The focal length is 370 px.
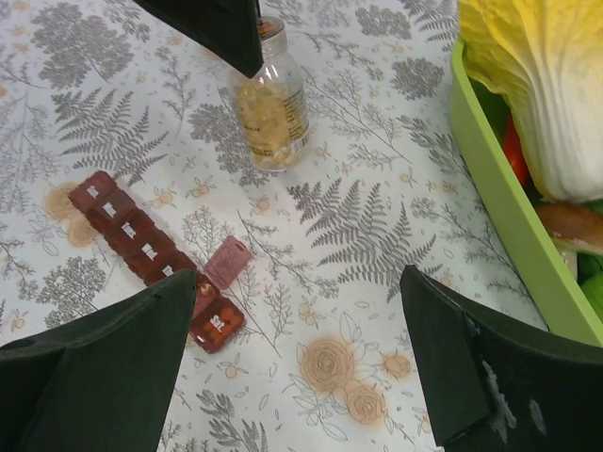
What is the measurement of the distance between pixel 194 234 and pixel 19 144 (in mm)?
219

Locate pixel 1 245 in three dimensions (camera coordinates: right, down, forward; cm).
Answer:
(-27.7, 1.4, 33.8)

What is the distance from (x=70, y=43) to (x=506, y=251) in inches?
20.72

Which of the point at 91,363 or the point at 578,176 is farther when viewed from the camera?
the point at 578,176

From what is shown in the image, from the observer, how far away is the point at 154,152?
374 millimetres

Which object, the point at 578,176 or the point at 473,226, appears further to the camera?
the point at 473,226

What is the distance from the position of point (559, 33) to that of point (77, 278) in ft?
1.41

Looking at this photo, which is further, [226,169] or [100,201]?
[226,169]

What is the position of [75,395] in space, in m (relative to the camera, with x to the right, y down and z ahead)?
(-0.044, 0.032, 0.072)

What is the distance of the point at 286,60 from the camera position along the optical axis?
0.750 ft

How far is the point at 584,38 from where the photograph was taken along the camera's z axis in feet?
0.85

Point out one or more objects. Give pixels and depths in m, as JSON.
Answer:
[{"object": "strip", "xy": [149, 251], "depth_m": 0.309}, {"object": "yellow cabbage", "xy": [537, 85], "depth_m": 0.275}]

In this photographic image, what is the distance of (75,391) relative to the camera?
7.2 cm

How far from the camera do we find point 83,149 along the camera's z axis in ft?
1.23

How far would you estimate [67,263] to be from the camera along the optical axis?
331 mm

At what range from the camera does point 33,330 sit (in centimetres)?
30.9

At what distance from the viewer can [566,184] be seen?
27.3 cm

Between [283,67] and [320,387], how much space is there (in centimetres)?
23.4
